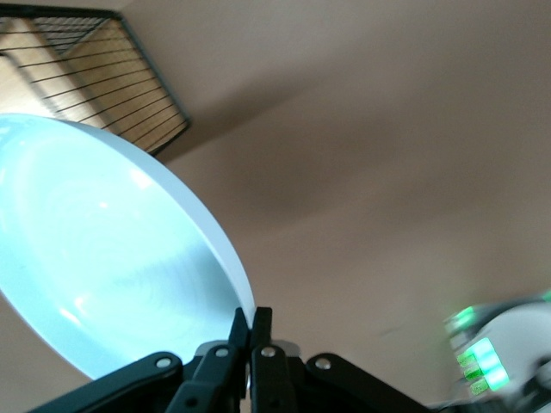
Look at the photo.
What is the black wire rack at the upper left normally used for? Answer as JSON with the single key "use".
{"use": "holding or storing items"}
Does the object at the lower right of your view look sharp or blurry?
Blurry
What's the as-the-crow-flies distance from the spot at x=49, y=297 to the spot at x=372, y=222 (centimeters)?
42.0
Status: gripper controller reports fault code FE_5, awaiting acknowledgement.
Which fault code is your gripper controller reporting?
FE_5
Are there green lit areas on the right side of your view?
Yes, at the lower right
